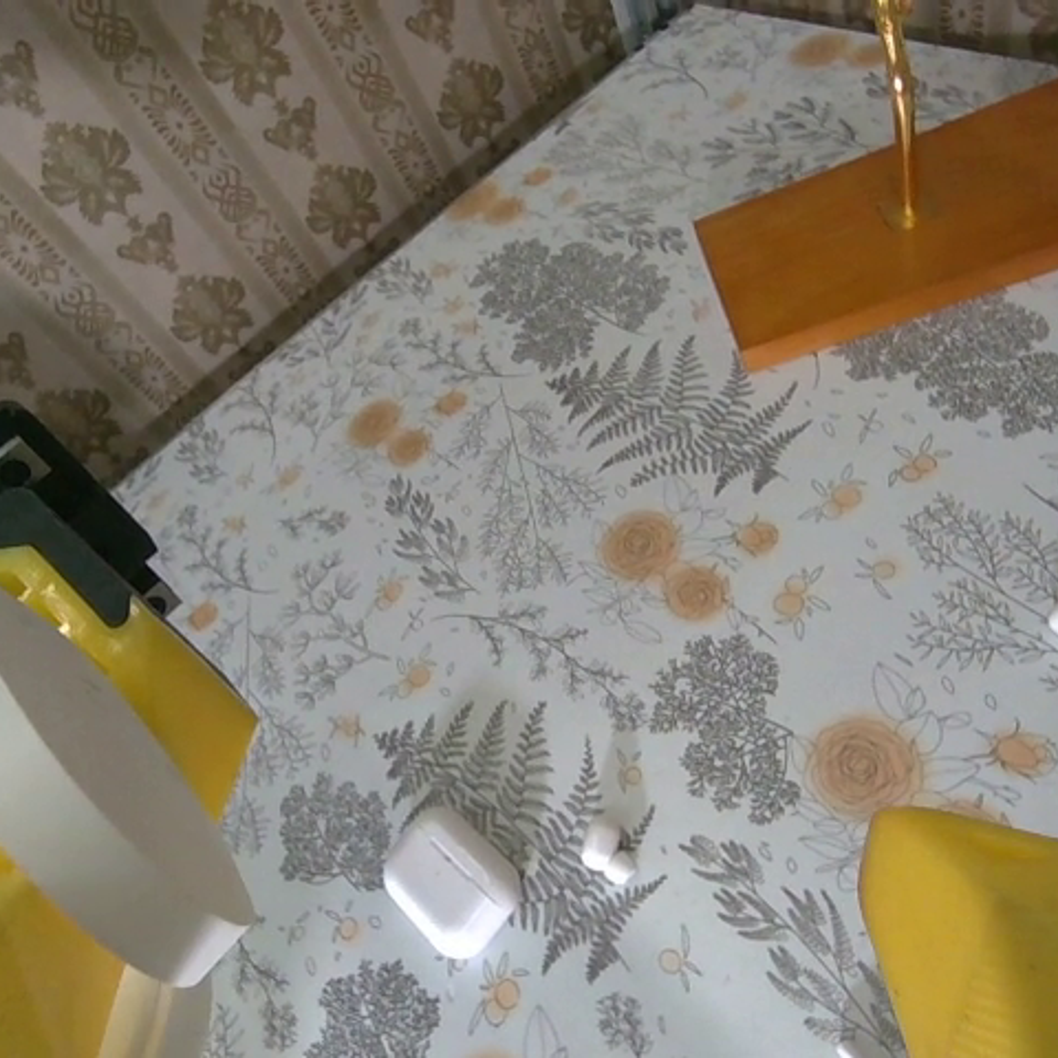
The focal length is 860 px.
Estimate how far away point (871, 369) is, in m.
0.43
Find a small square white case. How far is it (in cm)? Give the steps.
Location: (450, 882)
Edges: (401, 833), (497, 929)
Size in pixels = √((497 − 401)² + (929 − 833)²) = 136 px
Real size ≈ 5.7 cm
Distance = focal length × real size / size in pixels = 860 × 5.7 / 136 = 36.0 cm
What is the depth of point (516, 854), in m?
0.37
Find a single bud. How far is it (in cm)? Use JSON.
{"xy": [605, 845], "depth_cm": 34.4}
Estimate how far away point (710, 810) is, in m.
0.35
